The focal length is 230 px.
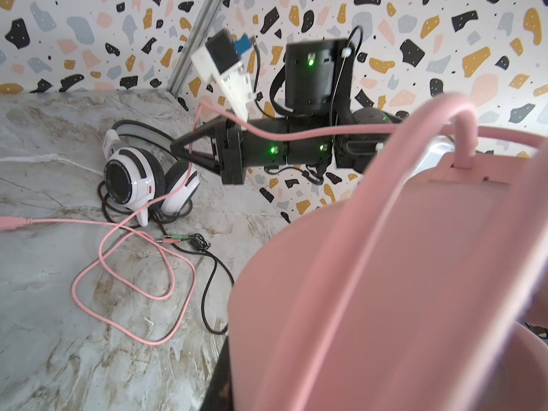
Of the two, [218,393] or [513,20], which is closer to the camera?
[218,393]

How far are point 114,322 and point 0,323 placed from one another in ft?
0.35

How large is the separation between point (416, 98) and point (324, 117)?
476mm

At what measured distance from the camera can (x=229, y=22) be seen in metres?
0.64

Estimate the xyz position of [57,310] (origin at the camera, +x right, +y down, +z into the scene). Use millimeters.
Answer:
(-260, 118, 247)

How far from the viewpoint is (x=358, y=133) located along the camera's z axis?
0.885 ft

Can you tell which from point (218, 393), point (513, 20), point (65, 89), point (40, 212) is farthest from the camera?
point (513, 20)

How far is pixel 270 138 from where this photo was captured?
0.930ft

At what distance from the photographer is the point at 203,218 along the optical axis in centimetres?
50.0

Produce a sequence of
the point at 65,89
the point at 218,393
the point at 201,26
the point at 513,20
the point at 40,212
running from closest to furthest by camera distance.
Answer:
1. the point at 218,393
2. the point at 40,212
3. the point at 65,89
4. the point at 513,20
5. the point at 201,26

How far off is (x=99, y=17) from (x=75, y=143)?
229 millimetres

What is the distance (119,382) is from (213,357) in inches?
5.27

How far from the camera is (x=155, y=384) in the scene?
10.90 inches

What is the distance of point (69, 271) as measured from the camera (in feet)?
0.91

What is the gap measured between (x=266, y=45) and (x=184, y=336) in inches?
26.61

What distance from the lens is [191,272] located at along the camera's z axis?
1.327 ft

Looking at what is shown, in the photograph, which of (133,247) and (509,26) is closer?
(133,247)

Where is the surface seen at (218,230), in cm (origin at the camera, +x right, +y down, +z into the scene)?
(-12.7, 5.5, 51.3)

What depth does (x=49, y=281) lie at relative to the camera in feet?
0.84

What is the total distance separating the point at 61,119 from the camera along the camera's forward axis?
388 mm

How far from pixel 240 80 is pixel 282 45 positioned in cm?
46.0

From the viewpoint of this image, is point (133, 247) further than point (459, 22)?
No

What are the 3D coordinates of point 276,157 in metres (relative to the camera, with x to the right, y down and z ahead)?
(0.001, -0.055, 0.296)
